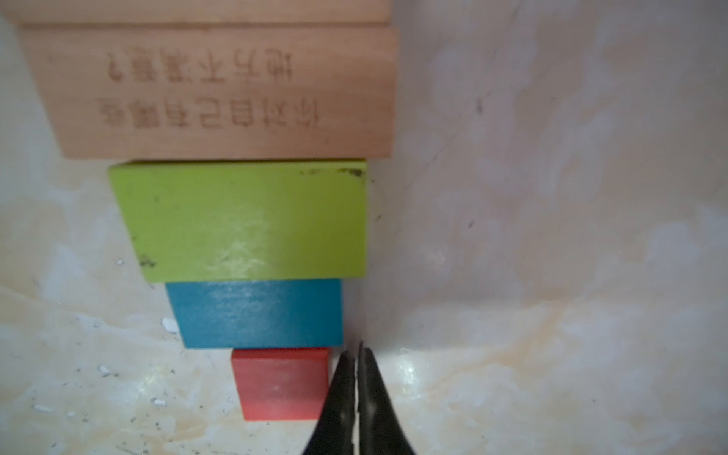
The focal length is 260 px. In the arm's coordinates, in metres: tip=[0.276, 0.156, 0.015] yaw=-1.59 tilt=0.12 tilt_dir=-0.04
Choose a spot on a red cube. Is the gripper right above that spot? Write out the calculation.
Red cube: pixel (281, 378)
Spot straight below the gripper: (357, 354)
Offset right in the image: about -0.024 m
Offset up in the image: about 0.009 m, ignoring height (the point only appears below the landing spot because of the viewpoint)
Image right, in the arm's axes = (cos(yaw), sin(yaw)) = (cos(-1.59), sin(-1.59)) = (-0.019, -1.000)
Image up, in the arm's axes = (-sin(yaw), cos(yaw)) = (1.000, -0.019)
Move = offset right * image right + offset up * image up = -0.024 * (-0.019, -1.000) + 0.009 * (1.000, -0.019) = (0.009, 0.024) m
New position = tip + move = (0.276, 0.156) + (0.009, 0.024) = (0.285, 0.180) m
Length of the move = sqrt(0.009^2 + 0.024^2) = 0.026 m
Lined up (within 0.02 m)? 0.026 >= 0.02, so no
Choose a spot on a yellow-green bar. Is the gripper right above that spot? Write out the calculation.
Yellow-green bar: pixel (221, 222)
Spot straight below the gripper: (357, 354)
Offset right in the image: about -0.034 m
Offset up in the image: about 0.058 m
Image right, in the arm's axes = (cos(yaw), sin(yaw)) = (cos(-1.59), sin(-1.59)) = (-0.019, -1.000)
Image up, in the arm's axes = (-sin(yaw), cos(yaw)) = (1.000, -0.019)
Move = offset right * image right + offset up * image up = -0.034 * (-0.019, -1.000) + 0.058 * (1.000, -0.019) = (0.059, 0.033) m
New position = tip + move = (0.276, 0.156) + (0.059, 0.033) = (0.335, 0.189) m
Length of the move = sqrt(0.059^2 + 0.033^2) = 0.068 m
Lined up (within 0.02 m)? 0.068 >= 0.02, so no
